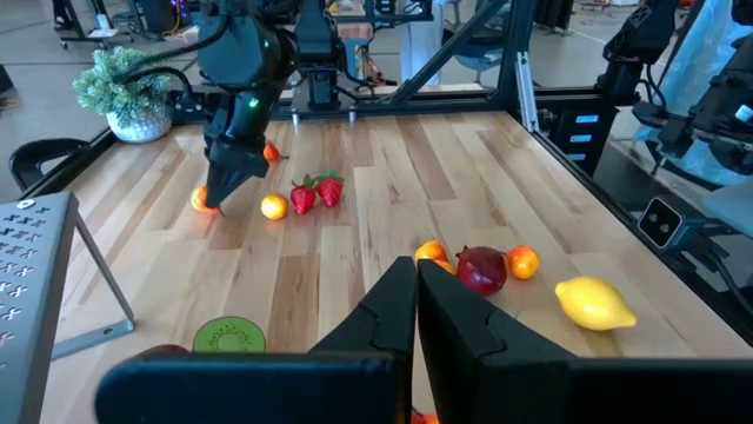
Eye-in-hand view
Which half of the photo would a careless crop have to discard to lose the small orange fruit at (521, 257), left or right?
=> right
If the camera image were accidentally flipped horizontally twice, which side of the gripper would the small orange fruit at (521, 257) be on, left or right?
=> right
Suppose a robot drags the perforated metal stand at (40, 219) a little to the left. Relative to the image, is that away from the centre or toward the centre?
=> away from the centre
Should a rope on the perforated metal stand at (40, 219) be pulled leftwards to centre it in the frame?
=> no
